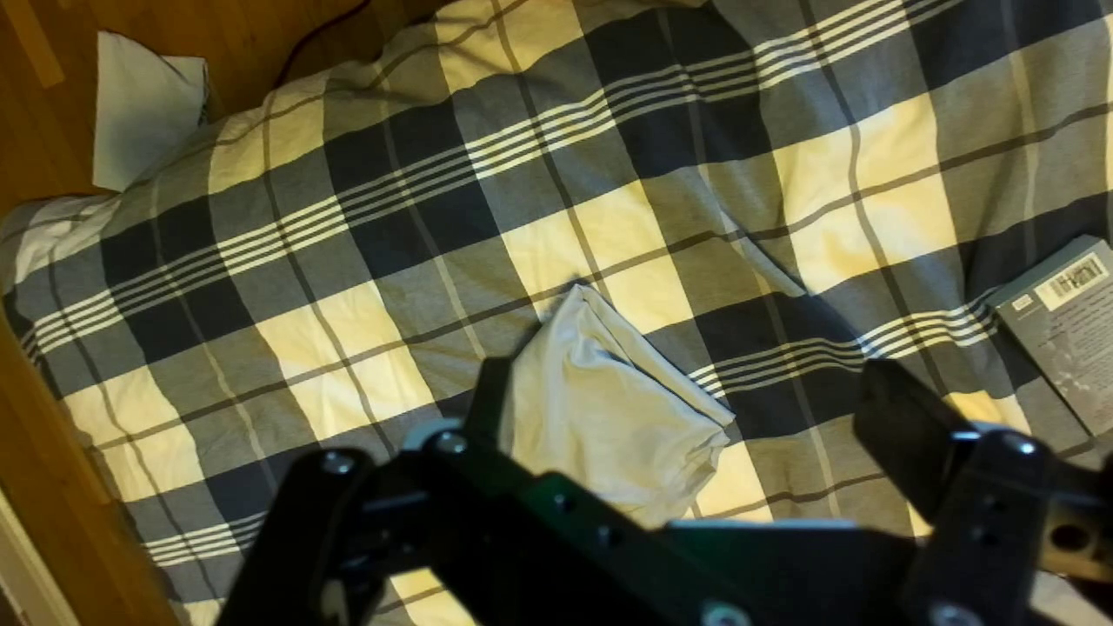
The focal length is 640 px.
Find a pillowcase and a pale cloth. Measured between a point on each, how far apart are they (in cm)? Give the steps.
Pillowcase: pixel (618, 418), depth ~ 69.7 cm
Pale cloth: pixel (147, 112), depth ~ 129.8 cm
Difference in the image plane ~ 104.4 cm
Depth difference = 129.8 - 69.7 = 60.1 cm
Distance = sqrt(difference in the image plane**2 + depth difference**2) = sqrt(104.4**2 + 60.1**2) = 120.5 cm
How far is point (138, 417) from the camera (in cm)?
79.2
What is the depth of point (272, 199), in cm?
71.2
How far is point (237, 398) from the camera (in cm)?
77.2
